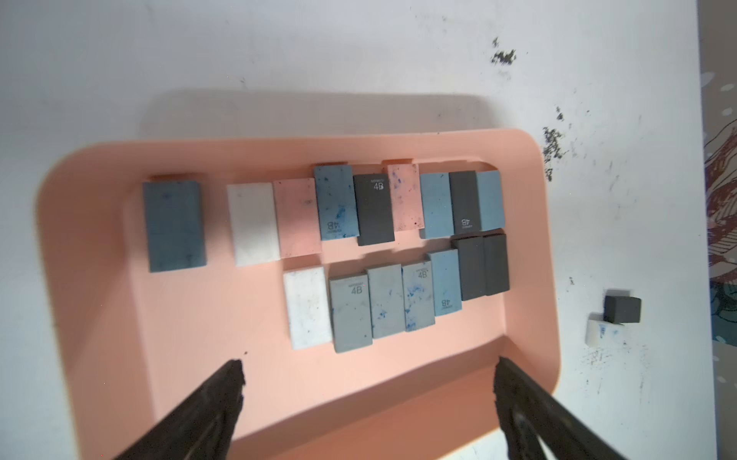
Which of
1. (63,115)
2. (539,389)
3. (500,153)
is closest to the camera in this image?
(539,389)

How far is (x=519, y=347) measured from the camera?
22.0 cm

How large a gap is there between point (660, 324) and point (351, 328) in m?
0.391

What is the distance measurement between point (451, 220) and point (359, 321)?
96 millimetres

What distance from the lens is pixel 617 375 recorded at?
0.924 feet

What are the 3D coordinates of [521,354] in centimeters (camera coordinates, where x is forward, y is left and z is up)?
(21.7, -13.0, -10.2)

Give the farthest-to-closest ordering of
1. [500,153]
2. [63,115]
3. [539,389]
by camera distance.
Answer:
1. [500,153]
2. [63,115]
3. [539,389]

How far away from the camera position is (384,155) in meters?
0.171

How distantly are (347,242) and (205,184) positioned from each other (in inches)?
3.56

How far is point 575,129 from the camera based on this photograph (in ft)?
0.845

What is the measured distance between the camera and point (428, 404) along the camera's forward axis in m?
0.190

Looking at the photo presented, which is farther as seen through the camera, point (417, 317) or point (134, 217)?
point (417, 317)

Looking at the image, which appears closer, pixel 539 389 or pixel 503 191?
pixel 539 389

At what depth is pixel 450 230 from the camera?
7.68 inches

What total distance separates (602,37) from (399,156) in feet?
0.916

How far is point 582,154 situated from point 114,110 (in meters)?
0.374

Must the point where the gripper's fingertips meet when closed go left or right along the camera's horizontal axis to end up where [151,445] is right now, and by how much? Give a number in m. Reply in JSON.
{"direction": "left", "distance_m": 0.050}

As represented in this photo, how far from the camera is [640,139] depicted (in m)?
0.293

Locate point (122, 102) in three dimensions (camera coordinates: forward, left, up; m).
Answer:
(0.138, 0.131, 0.061)

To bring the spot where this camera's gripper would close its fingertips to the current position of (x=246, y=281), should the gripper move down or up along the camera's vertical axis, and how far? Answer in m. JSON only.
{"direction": "up", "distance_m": 0.018}

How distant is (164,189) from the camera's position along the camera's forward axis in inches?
5.34

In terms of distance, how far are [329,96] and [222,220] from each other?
102 millimetres

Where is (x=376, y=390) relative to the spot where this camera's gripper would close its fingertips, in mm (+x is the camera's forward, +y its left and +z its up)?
(91, -7, -61)

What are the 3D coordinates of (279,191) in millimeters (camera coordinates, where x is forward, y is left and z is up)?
(155, 53, 19)

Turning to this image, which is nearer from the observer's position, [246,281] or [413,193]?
[246,281]

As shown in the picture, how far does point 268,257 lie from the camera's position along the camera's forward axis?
0.153 m

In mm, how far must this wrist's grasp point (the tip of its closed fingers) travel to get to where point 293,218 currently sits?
94
